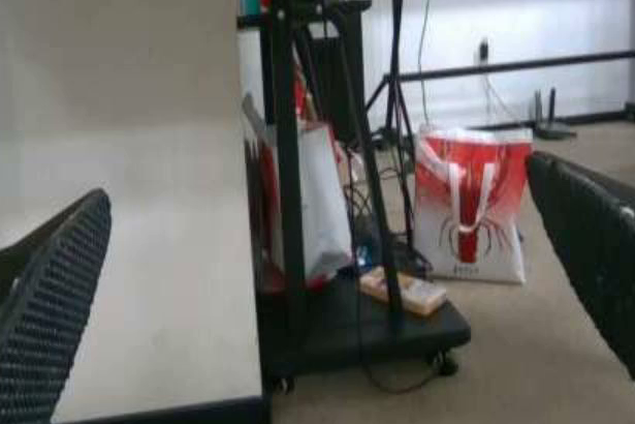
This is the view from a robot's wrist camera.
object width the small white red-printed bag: 0.26 meters
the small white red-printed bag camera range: 1.32 meters
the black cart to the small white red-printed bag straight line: 0.44 meters
